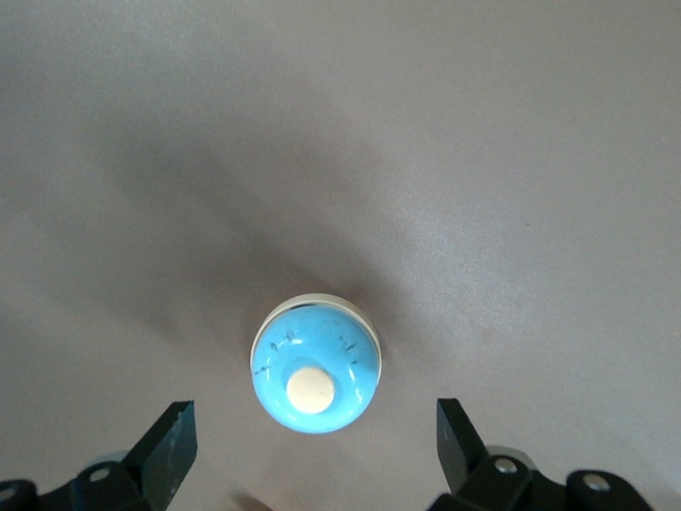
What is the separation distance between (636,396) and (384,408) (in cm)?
13.4

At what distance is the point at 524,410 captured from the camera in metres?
0.216

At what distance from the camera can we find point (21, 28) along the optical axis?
18.8 centimetres

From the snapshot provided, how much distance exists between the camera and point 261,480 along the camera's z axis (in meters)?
0.220

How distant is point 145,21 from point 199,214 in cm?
9.1

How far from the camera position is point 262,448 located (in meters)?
0.218

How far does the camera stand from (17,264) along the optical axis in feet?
0.666

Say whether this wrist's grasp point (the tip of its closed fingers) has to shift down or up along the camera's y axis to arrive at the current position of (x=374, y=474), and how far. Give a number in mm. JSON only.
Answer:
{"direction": "down", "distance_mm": 57}

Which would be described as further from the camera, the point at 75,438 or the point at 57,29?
the point at 75,438

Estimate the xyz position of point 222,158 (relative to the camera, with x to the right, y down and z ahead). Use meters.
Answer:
(-0.058, -0.047, 0.197)

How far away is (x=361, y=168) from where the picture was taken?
198mm

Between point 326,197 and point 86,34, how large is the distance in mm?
134

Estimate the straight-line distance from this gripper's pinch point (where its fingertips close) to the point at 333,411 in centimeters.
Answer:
1.5

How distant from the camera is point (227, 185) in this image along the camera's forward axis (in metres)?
0.199

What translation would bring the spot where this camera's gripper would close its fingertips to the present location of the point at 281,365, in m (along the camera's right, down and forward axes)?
(-0.015, -0.014, 0.011)

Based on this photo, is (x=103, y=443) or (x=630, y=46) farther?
(x=103, y=443)

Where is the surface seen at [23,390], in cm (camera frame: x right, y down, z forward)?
(-16.6, 6.9, 21.2)

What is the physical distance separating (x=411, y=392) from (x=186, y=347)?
118mm

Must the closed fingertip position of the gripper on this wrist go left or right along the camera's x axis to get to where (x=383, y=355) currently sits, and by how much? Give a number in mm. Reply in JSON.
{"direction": "right", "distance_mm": 32}

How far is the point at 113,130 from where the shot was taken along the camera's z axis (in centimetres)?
19.5

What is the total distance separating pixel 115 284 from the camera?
20.5 centimetres

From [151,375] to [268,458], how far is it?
7.5 centimetres

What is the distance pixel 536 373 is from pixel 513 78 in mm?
148

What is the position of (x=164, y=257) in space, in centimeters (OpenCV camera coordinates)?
(-8.8, 0.0, 20.3)
